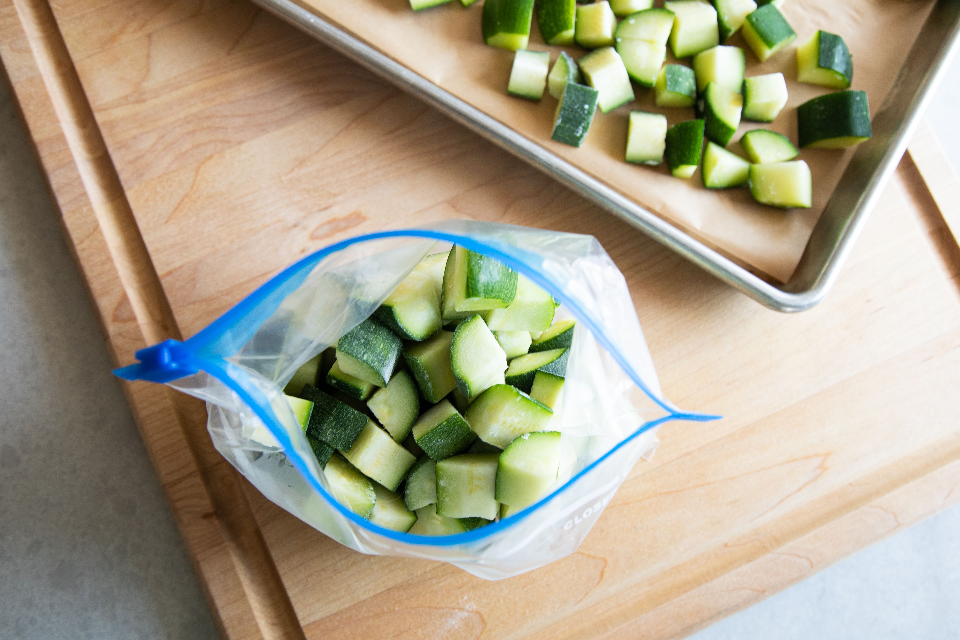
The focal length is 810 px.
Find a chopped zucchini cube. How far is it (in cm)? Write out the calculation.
Position in the image: (528, 468)
Endpoints: (504, 504), (552, 431)
Span in pixels = sqrt((552 - 504)^2 + (504 - 431)^2) = 87 px
True span: about 3.1 cm
Depth = focal length * true span / span in pixels = 810 * 3.1 / 87 = 28.9 cm
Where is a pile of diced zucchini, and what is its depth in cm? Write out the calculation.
Position in the image: (440, 398)
Endpoints: (350, 508), (535, 286)
Span in pixels = sqrt((535 - 350)^2 + (508 - 286)^2) = 289 px
True span: about 11.2 cm
Depth = focal length * true span / span in pixels = 810 * 11.2 / 289 = 31.4 cm
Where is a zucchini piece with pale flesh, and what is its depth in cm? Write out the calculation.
Position in the image: (506, 414)
Endpoints: (465, 417), (552, 412)
Span in pixels = sqrt((552 - 465)^2 + (417 - 412)^2) = 87 px
True span: about 3.3 cm
Depth = focal length * true span / span in pixels = 810 * 3.3 / 87 = 30.7 cm
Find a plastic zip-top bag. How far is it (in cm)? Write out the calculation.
Position in the image: (342, 302)
Endpoints: (121, 369), (711, 417)
Span in pixels = sqrt((711 - 121)^2 + (417 - 369)^2) = 592 px
True span: about 22.3 cm
Depth = focal length * true span / span in pixels = 810 * 22.3 / 592 = 30.5 cm
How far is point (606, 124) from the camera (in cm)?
38.9
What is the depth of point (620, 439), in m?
0.309
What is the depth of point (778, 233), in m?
0.386
